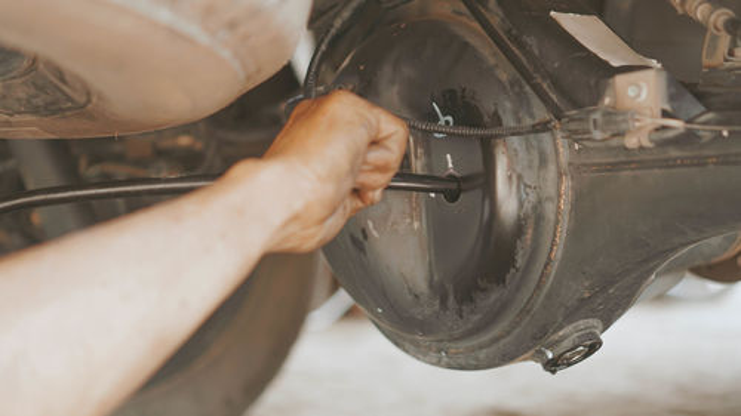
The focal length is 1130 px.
the metal bracket at pixel (639, 101) distance from the round metal cover at pixel (434, 236): 20.0 cm
the spot at pixel (646, 30) distance from the rusted bolt at pixel (571, 345): 32.2 cm
the spot at pixel (248, 17) distance from the spot at pixel (390, 99): 22.7 cm
the metal bracket at pixel (639, 101) z-depth: 71.0 cm
measured depth of the spot at pixel (390, 99): 85.0 cm
the spot at pixel (646, 30) camera range: 99.4 cm
nearest to cam (the spot at pixel (248, 17)|the round metal cover): the spot at pixel (248, 17)
